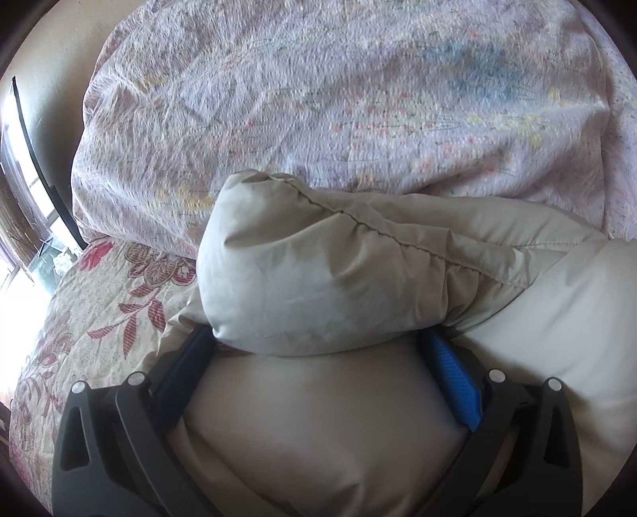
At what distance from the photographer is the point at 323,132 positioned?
119mm

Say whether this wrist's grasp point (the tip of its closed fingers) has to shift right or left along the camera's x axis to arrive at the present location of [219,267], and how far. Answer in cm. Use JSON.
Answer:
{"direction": "left", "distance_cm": 3.4}

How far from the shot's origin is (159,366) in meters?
0.072

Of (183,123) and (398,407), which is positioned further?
(183,123)

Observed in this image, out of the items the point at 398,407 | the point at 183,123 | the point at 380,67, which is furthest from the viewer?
the point at 183,123

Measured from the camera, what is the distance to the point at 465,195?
101mm

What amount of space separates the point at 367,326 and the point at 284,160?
9.7cm

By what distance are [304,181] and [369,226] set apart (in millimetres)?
57

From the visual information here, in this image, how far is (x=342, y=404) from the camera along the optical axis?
77 mm

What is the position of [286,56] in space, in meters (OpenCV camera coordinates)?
(-0.019, -0.122, 0.108)

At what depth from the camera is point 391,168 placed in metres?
0.108

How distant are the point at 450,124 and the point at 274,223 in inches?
3.84

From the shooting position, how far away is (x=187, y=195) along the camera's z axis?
142 millimetres

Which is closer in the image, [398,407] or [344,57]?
[398,407]

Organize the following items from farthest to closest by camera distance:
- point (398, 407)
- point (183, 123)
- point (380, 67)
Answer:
point (183, 123) > point (380, 67) > point (398, 407)

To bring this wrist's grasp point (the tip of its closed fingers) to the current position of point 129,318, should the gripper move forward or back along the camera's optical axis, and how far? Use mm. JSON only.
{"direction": "forward", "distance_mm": 21}

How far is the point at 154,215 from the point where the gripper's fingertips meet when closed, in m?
0.146

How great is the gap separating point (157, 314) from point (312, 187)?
0.146 metres

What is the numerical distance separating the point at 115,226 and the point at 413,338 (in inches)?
10.92

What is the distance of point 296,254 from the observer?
0.075m

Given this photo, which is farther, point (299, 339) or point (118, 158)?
point (118, 158)

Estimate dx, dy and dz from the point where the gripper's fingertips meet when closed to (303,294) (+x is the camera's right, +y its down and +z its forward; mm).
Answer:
(-4, -24, -55)

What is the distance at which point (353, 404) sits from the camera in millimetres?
77

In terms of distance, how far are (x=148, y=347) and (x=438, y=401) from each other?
0.179 metres

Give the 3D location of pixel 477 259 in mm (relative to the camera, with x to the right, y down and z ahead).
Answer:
(66, 0, 85)

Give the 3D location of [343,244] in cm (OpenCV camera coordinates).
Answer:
(0.8, -0.5, 7.7)

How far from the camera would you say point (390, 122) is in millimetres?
106
